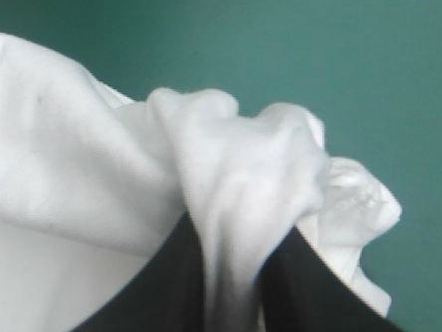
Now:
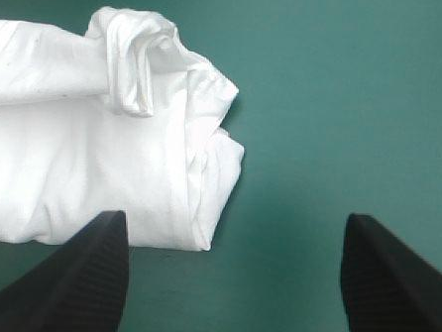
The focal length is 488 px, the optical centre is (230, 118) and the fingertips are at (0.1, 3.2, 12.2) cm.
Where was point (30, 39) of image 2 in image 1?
[28, 89]
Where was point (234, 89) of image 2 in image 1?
[393, 210]
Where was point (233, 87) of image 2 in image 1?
[393, 206]
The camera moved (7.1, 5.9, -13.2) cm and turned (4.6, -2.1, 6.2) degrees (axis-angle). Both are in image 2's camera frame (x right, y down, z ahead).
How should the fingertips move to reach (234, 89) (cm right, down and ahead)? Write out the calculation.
Same point in image 1: (393, 210)
Lens distortion: small
With the camera's turn undone = (393, 210) rotated by (-4.6, 2.1, -6.2) degrees = (428, 233)
Parallax in x = 428 − 234 = 194 px
Pixels from centre = 428 − 230 = 198 px
Depth = (focal length × move right − pixels from centre × move ahead) / parallax = (488 × 7.1 − 198 × (-13.2)) / 194 = (3464.8 − (-2613.6)) / 194 = 6078.4 / 194 = 31.3 cm
Right of the camera = (x − centre x) × depth / focal length = (234 − 230) × 31.3 / 488 = 0.3 cm
Down from the camera = (y − centre y) × depth / focal length = (89 − 118) × 31.3 / 488 = -1.9 cm
From the fingertips = (right, down, depth) − fingertips = (0.3, -1.9, 31.3) − (0.1, 3.2, 12.2) = (0.2, -5.1, 19.1) cm
Between the fingers? no
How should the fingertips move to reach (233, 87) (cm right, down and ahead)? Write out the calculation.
Same point in image 1: (393, 206)
Lens distortion: small
With the camera's turn undone = (393, 206) rotated by (-4.6, 2.1, -6.2) degrees = (427, 229)
Parallax in x = 427 − 233 = 194 px
Pixels from centre = 427 − 230 = 197 px
Depth = (focal length × move right − pixels from centre × move ahead) / parallax = (488 × 7.1 − 197 × (-13.2)) / 194 = (3464.8 − (-2600.4)) / 194 = 6065.2 / 194 = 31.3 cm
Right of the camera = (x − centre x) × depth / focal length = (233 − 230) × 31.3 / 488 = 0.2 cm
Down from the camera = (y − centre y) × depth / focal length = (87 − 118) × 31.3 / 488 = -2.0 cm
From the fingertips = (right, down, depth) − fingertips = (0.2, -2.0, 31.3) − (0.1, 3.2, 12.2) = (0.1, -5.2, 19.1) cm
Between the fingers? no
